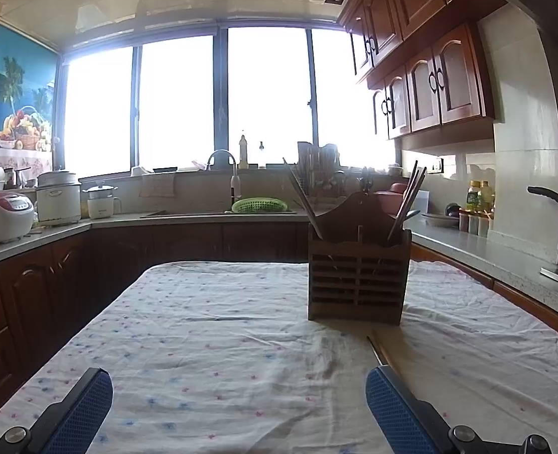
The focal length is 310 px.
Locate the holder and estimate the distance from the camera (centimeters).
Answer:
(357, 278), 48.1 centimeters

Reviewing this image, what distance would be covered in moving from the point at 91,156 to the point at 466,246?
8.949 ft

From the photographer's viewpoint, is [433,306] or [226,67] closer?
[433,306]

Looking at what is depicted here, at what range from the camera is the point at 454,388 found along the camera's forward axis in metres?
0.29

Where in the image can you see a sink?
[220,210]

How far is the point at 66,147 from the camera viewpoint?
89.65 inches

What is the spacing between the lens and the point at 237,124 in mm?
2577

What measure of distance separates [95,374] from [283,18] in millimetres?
3073

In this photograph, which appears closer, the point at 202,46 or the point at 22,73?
the point at 22,73

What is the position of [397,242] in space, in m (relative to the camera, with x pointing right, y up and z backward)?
(0.189, -0.020, -0.479)

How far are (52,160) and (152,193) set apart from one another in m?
0.96

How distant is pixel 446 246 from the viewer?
36.78 inches

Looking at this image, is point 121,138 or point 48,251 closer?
point 48,251

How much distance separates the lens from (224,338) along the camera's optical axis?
0.41 metres

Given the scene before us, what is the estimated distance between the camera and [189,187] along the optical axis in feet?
7.18

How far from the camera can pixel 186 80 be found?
244.8cm

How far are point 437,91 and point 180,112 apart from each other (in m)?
1.99

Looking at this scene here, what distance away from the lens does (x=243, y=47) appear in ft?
8.15

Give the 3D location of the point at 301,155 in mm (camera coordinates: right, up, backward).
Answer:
(180, 558, -2417)
